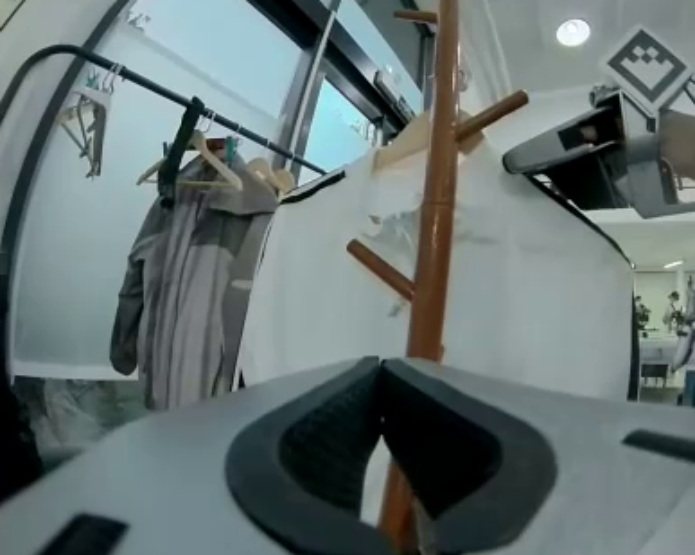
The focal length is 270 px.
depth of pixel (518, 160)
Give it in inches. A rough figure will do.
9
how far past pixel (514, 275) is pixel (340, 209), depth-wise
Give it in inches. A rough figure will do.
3
Going by depth from the camera, is pixel (148, 175) the nearer one relative to the pole at pixel (433, 205)?
nope
Is pixel (518, 135) out past 320 inches from the camera?
nope
Which has the larger depth value, pixel (272, 229) or pixel (455, 61)?
pixel (272, 229)
